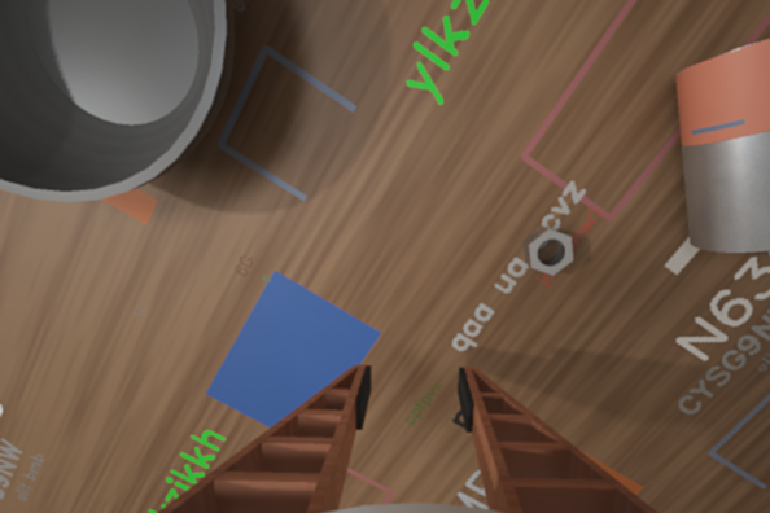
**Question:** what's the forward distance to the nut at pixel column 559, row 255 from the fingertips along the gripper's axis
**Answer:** 0.028 m

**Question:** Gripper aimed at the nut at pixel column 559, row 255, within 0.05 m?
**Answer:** nope

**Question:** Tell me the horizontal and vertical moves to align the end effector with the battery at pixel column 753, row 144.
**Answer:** 0.100 m to the right, then 0.076 m up

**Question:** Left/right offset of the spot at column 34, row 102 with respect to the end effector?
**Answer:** 0.132 m to the left

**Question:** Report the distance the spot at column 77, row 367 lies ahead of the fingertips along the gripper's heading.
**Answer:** 0.037 m

